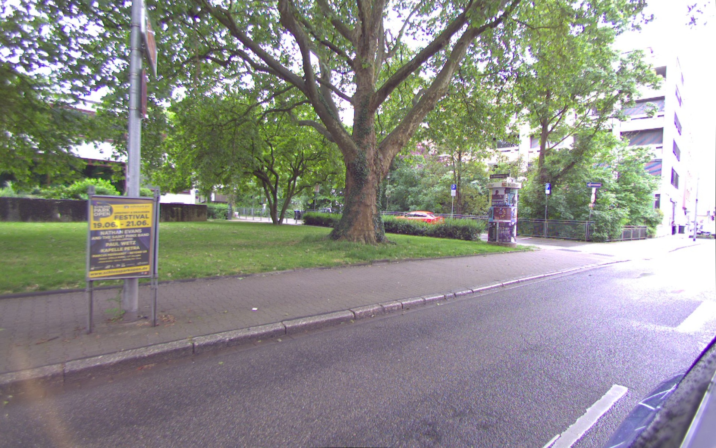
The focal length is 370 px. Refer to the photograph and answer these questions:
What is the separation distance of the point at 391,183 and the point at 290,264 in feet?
97.2

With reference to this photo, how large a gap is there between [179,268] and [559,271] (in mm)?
9828

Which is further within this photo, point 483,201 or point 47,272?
point 483,201

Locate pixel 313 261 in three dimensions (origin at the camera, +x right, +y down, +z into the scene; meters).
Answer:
(-0.97, 0.98, 9.11)

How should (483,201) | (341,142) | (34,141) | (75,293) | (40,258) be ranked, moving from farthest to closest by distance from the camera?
1. (483,201)
2. (34,141)
3. (341,142)
4. (40,258)
5. (75,293)

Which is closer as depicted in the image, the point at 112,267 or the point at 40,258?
the point at 112,267

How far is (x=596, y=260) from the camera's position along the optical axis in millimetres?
13278

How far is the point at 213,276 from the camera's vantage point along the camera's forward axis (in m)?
7.22

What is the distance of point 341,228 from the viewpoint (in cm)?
1228

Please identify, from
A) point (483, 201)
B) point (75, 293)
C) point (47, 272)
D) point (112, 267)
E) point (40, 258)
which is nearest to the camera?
point (112, 267)

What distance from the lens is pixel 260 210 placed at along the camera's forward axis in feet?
164

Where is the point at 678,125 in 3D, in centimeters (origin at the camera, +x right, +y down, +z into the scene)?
(3680, -1025, 4181)

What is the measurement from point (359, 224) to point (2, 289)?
8635 mm

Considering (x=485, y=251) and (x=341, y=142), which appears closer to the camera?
(x=341, y=142)

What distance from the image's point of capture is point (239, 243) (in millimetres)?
12141

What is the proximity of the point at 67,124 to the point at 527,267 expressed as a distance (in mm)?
14746

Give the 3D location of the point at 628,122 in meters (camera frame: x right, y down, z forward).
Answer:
(29.17, -9.93, 39.30)

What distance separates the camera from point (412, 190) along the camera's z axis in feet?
113

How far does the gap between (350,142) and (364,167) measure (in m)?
0.94

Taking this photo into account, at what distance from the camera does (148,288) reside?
6.30 metres

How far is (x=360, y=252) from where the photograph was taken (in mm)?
10424

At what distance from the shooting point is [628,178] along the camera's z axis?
3049cm

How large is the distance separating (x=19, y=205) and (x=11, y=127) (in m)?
7.74
